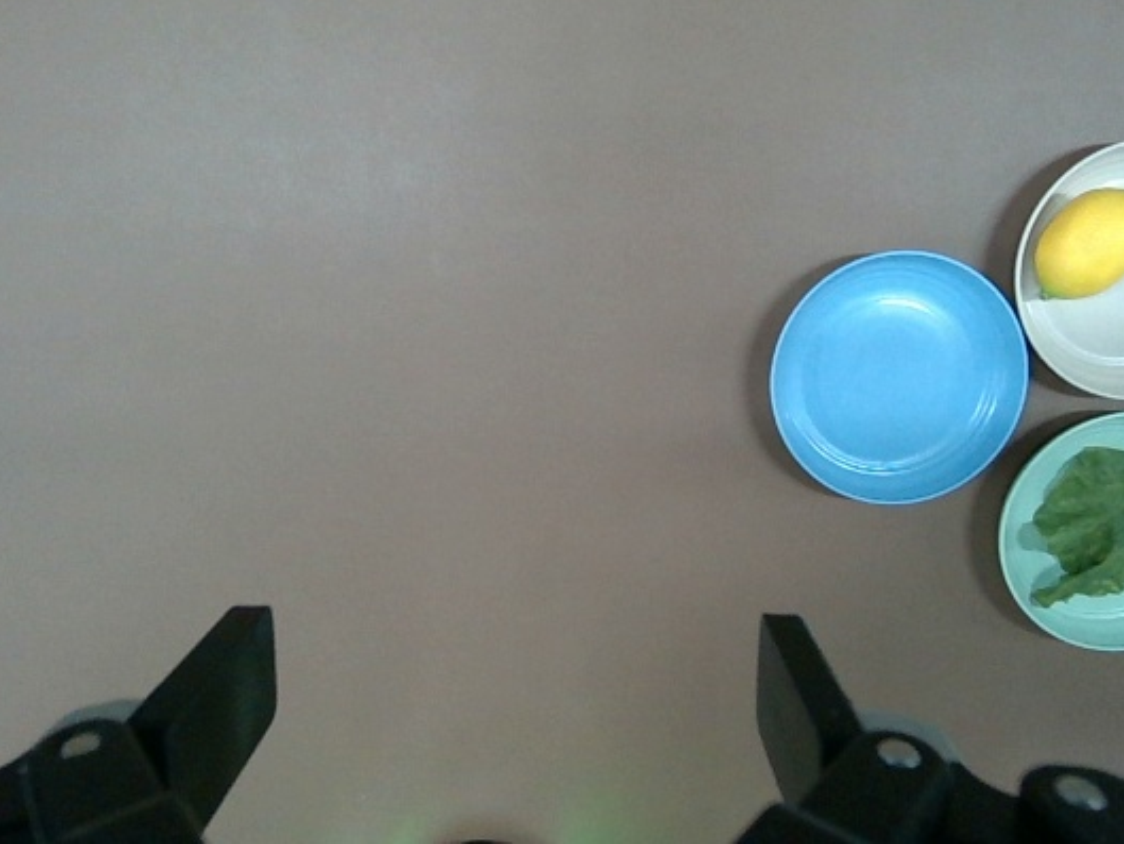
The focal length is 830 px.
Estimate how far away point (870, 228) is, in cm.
63.8
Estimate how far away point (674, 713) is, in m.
0.698
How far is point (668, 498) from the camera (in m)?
0.672
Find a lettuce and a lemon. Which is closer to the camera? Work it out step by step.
Lettuce: at (1099, 521), depth ≈ 65.1 cm
Lemon: at (1093, 241), depth ≈ 57.3 cm
Compare the depths: 57.3 < 65.1
Answer: lemon
